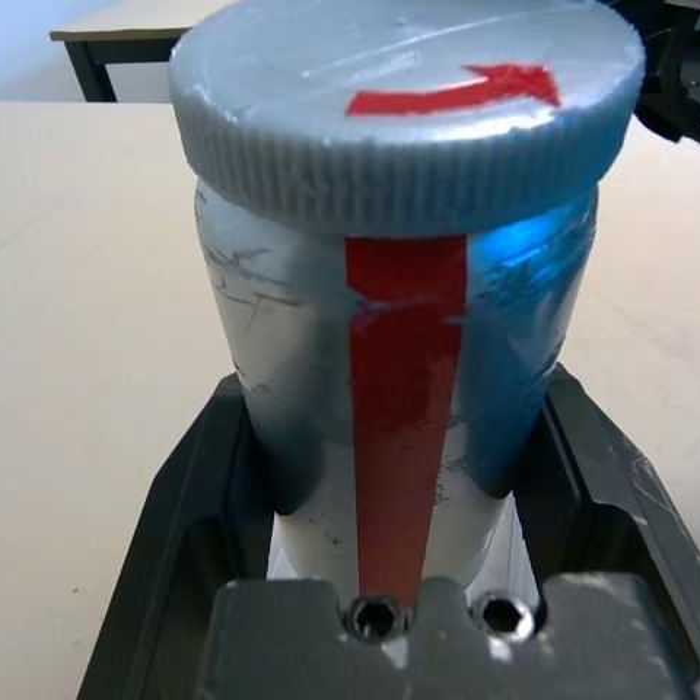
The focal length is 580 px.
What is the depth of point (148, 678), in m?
0.060
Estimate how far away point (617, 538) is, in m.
0.077
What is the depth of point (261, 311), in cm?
7.1
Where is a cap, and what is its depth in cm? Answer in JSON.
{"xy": [352, 117], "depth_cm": 5.3}
